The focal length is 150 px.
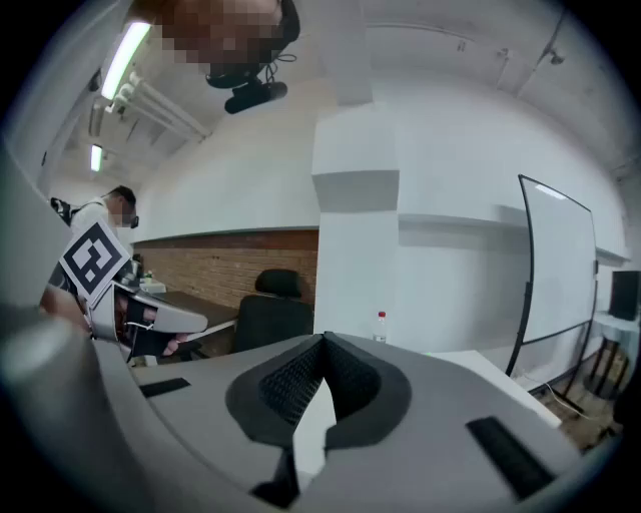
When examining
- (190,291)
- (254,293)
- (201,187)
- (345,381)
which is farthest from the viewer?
(190,291)

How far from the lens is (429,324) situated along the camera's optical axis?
73.5 cm

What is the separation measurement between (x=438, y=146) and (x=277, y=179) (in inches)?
41.25

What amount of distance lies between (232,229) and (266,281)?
483 millimetres

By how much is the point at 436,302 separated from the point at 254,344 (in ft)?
3.584

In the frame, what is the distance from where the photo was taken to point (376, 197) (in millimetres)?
666

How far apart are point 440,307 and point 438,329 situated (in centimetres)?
13.6

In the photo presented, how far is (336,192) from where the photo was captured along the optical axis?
0.694m

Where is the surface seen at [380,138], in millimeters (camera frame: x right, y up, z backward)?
(267, 547, -577)

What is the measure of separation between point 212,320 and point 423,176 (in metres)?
1.621

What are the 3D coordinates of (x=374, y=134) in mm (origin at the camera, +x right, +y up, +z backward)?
(244, 576, -585)

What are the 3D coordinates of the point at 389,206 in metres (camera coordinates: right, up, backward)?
(0.322, 0.238, -0.681)

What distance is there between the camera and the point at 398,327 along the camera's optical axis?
2.582 ft

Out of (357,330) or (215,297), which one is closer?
(357,330)

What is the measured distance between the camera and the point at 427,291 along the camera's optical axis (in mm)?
759

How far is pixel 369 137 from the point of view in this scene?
0.591 metres

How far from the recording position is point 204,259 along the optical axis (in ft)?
4.195

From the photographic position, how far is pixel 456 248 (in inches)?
28.50

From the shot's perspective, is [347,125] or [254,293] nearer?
[347,125]

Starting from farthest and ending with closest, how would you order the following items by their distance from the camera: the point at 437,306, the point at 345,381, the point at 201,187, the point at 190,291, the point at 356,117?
the point at 190,291
the point at 201,187
the point at 437,306
the point at 356,117
the point at 345,381

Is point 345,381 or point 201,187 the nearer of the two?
point 345,381

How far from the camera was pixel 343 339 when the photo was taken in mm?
95

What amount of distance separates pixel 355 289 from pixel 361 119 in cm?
86.5
